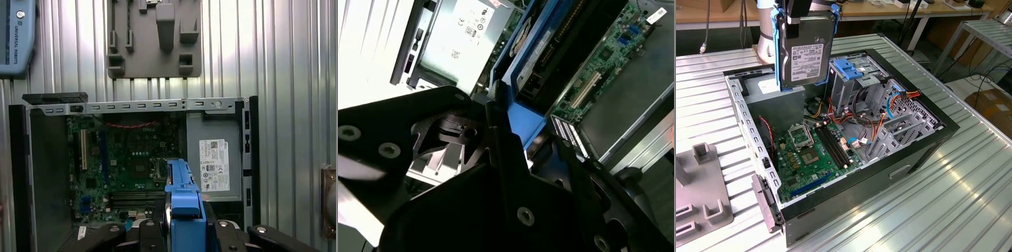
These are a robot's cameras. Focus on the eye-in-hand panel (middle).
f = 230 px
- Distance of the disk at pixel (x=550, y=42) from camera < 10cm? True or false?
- False
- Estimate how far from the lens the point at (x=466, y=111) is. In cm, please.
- 10.8cm
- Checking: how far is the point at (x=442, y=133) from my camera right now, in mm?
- 105mm
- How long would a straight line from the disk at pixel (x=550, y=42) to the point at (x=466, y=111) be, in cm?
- 6.4cm
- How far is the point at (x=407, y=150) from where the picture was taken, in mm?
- 70mm
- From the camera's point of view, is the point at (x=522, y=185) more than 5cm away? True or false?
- True
